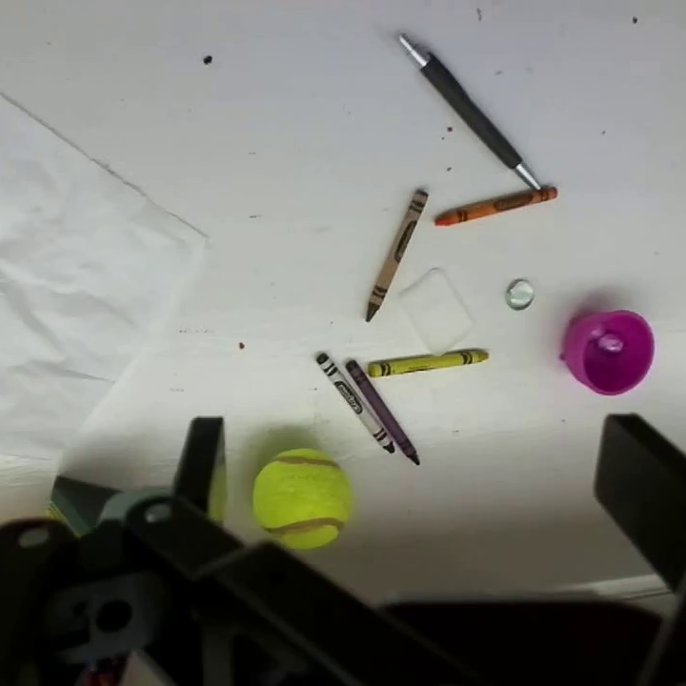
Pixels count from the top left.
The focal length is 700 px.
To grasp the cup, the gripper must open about 6cm.
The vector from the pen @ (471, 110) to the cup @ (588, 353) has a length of 20cm.
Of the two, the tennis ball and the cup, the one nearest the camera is the tennis ball.
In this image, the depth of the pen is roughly 45cm.
